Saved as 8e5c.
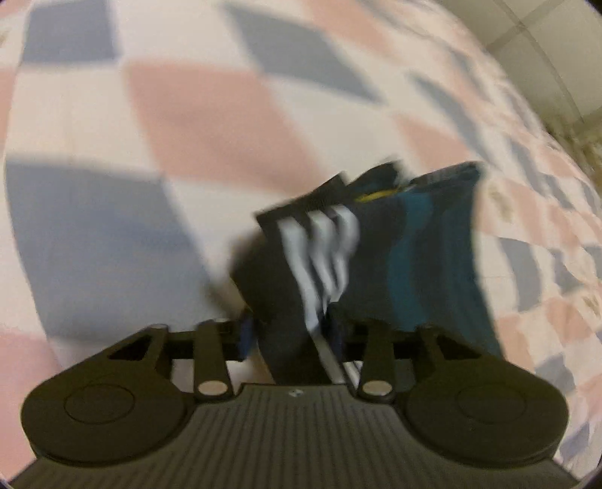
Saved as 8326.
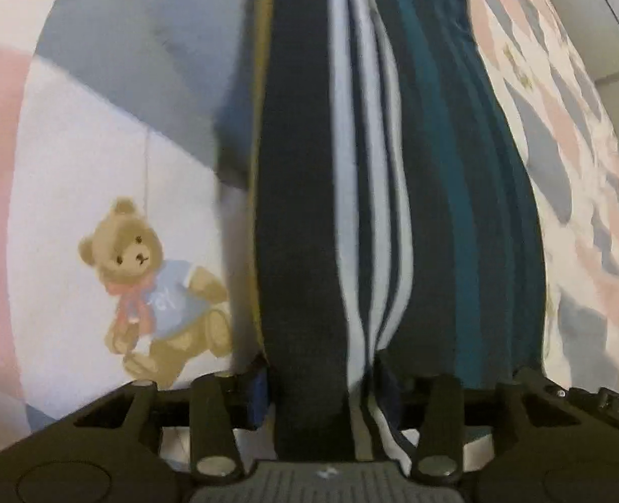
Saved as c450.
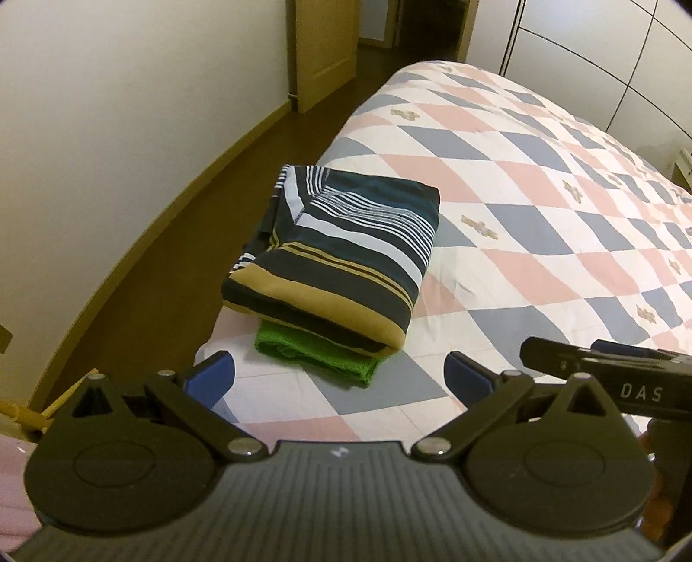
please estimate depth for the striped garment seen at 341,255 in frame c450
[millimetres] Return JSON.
{"result_mm": 374}
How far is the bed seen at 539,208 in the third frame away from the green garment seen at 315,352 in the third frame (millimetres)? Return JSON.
{"result_mm": 606}
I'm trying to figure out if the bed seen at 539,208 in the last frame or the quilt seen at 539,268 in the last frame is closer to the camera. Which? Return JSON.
{"result": "quilt"}
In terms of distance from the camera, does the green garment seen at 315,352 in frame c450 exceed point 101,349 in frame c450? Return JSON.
{"result": false}
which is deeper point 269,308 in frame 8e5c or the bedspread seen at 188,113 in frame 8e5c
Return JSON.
{"result": "bedspread seen at 188,113 in frame 8e5c"}
